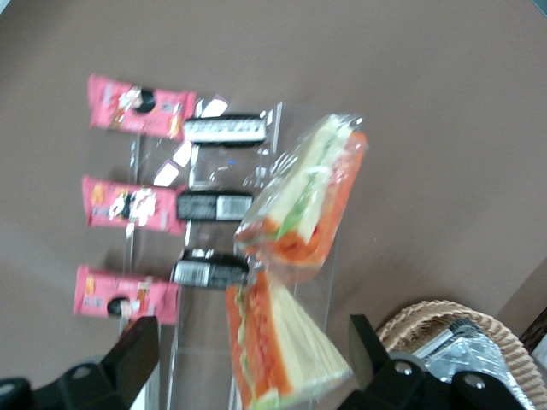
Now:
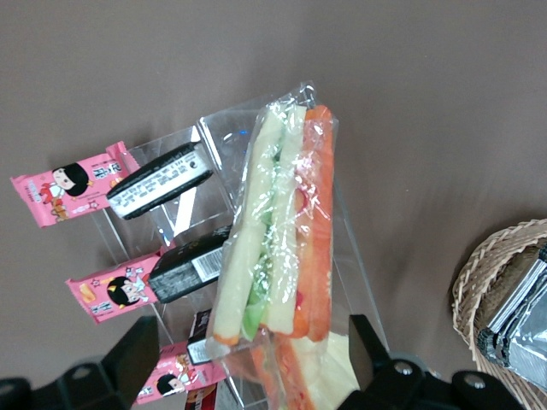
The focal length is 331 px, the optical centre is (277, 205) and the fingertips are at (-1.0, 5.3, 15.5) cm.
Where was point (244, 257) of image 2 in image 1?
[295, 186]
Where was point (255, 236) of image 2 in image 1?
[304, 180]
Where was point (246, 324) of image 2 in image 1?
[285, 222]
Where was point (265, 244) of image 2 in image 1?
[308, 187]
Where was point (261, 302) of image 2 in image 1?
[297, 216]
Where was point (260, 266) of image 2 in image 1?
[301, 198]
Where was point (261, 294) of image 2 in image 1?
[297, 212]
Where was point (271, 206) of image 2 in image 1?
[317, 169]
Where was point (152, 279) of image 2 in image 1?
[180, 199]
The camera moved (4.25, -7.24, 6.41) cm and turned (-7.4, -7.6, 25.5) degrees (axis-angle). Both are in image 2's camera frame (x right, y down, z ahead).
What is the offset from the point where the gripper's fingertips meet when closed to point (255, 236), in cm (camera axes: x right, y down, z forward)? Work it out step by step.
Match in image 1: (304, 180)
Lens distortion: small
Without the rotation = (304, 180) rotated by (7.4, 7.6, -25.5) degrees = (325, 117)
Shift in y = 117 - 236 = -119 px
Pixels from centre = 117 - 205 = -88 px
Depth = (focal length * move down - pixels from centre * move ahead) / shift = (331 * (-7.24) - (-88) * 6.41) / (-119) = (-2396.44 - (-564.08)) / (-119) = -1832.36 / (-119) = 15.4 cm
Right of the camera = (x - centre x) * depth / focal length = (255 - 277) * 15.4 / 331 = -1.0 cm
Down from the camera = (y - centre y) * depth / focal length = (236 - 205) * 15.4 / 331 = 1.4 cm
From the fingertips = (right, down, depth) - fingertips = (-1.0, 1.4, 15.4) - (-1.0, 5.3, 15.5) = (0.0, -3.9, -0.1) cm
Between the fingers? no
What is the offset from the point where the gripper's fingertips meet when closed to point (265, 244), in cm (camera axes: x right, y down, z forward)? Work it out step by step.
Match in image 1: (308, 187)
Lens distortion: small
Without the rotation = (308, 187) rotated by (7.4, 7.6, -25.5) degrees = (332, 122)
Shift in y = 122 - 244 = -122 px
Pixels from centre = 122 - 205 = -83 px
Depth = (focal length * move down - pixels from centre * move ahead) / shift = (331 * (-7.24) - (-83) * 6.41) / (-122) = (-2396.44 - (-532.03)) / (-122) = -1864.41 / (-122) = 15.3 cm
Right of the camera = (x - centre x) * depth / focal length = (265 - 277) * 15.3 / 331 = -0.6 cm
Down from the camera = (y - centre y) * depth / focal length = (244 - 205) * 15.3 / 331 = 1.8 cm
From the fingertips = (right, down, depth) - fingertips = (-0.6, 1.8, 15.3) - (-1.0, 5.3, 15.5) = (0.4, -3.5, -0.2) cm
Between the fingers? no
